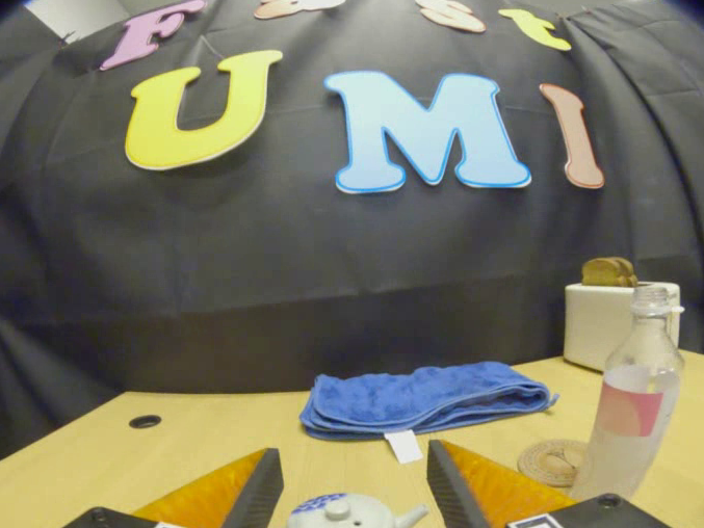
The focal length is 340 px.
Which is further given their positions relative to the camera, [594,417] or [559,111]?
[559,111]

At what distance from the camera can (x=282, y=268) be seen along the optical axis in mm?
571

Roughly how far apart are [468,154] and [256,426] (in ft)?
2.212

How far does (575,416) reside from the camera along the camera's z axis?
327 millimetres

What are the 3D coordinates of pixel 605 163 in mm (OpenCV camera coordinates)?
(631, -315, 625)

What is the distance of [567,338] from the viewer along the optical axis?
550 millimetres

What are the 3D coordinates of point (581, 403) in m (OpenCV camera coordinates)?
(0.337, 0.215, 0.357)

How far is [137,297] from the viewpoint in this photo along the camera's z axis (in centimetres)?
52.9

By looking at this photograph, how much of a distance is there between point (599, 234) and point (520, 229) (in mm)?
240

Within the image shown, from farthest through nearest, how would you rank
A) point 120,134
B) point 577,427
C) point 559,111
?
point 559,111, point 120,134, point 577,427

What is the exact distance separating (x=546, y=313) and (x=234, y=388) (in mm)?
656

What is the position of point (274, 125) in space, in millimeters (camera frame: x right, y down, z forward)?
(-149, -313, 591)

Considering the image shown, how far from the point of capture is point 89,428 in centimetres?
35.6

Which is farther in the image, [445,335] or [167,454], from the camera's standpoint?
[445,335]

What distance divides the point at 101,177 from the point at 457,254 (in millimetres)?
735

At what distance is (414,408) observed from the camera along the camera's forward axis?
15.65 inches

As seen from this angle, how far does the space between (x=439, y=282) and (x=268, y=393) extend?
0.398 meters

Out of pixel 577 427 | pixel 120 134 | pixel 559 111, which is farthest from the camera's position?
pixel 559 111

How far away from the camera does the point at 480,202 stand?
0.611 metres

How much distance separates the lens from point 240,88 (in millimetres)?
582

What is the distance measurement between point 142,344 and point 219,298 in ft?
0.657

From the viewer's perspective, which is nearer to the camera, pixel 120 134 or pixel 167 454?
pixel 167 454

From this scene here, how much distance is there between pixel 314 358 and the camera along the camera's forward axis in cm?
57.2
